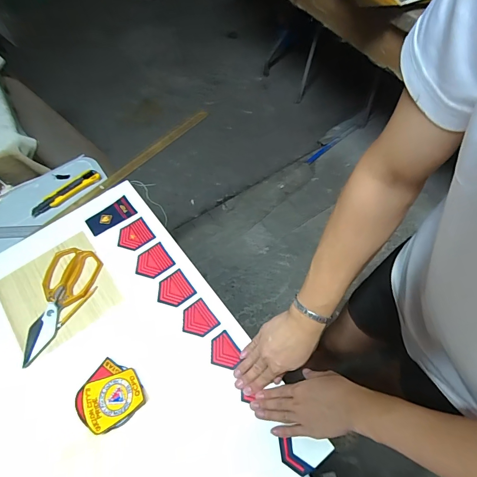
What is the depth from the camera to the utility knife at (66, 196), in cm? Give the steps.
Opposite edges: (31, 214), (98, 172)
True size across the view ≈ 17.9 cm
Size in pixels = √((98 − 31)² + (214 − 172)²) = 79 px
Focal length ≈ 340 px
Distance from the camera = focal length × true size / size in pixels = 340 × 17.9 / 79 = 77.0 cm
